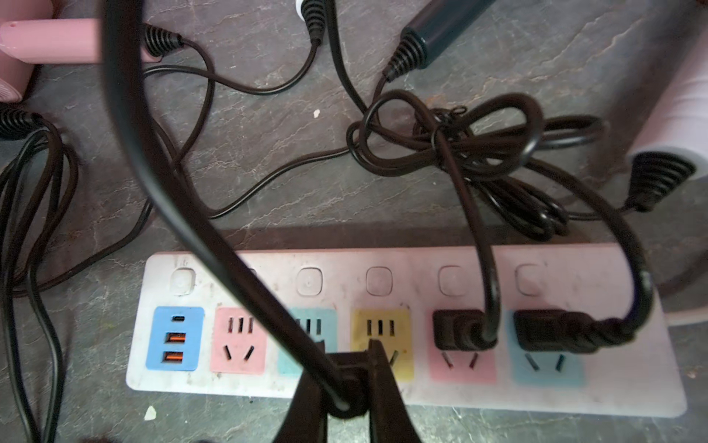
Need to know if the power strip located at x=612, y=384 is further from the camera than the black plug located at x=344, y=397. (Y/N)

Y.

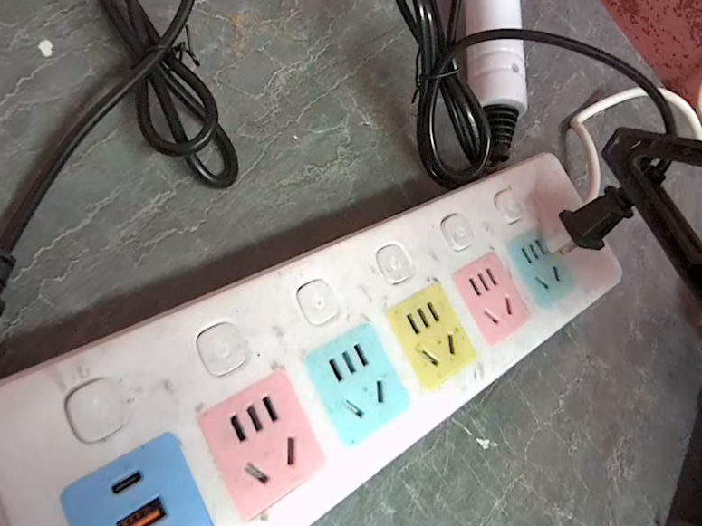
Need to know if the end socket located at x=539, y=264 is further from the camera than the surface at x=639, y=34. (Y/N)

N.

